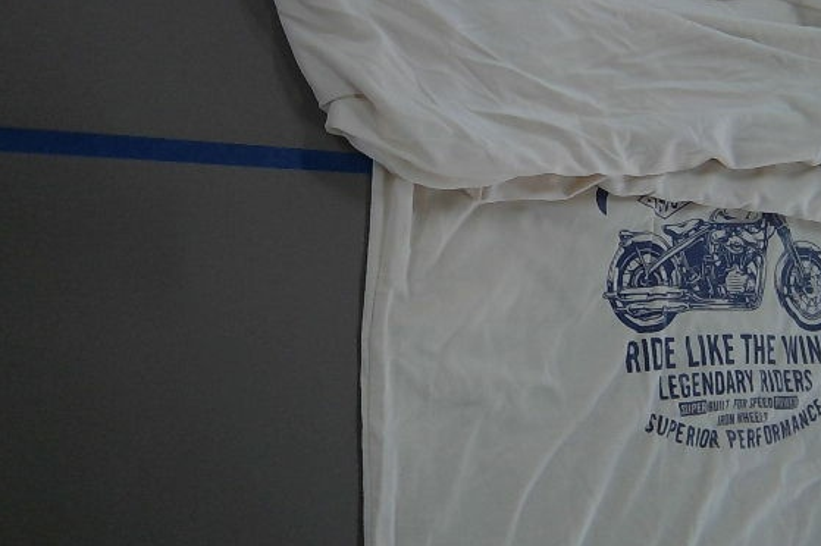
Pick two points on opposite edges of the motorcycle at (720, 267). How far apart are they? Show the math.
True size ≈ 5.9 cm
Opposite edges: (719, 209), (721, 308)
Size in the image = √((721 - 719)² + (308 - 209)²) = 99 px
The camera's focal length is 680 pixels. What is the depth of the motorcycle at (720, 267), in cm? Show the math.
Distance = focal length × true size / size in the image = 680 × 5.9 / 99 = 40.5 cm
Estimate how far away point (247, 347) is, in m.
0.290
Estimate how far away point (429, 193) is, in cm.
33.6
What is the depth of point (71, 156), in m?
0.277
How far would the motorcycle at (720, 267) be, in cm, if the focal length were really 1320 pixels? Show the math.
Distance = focal length × true size / size in the image = 1320 × 5.9 / 99 = 78.7 cm
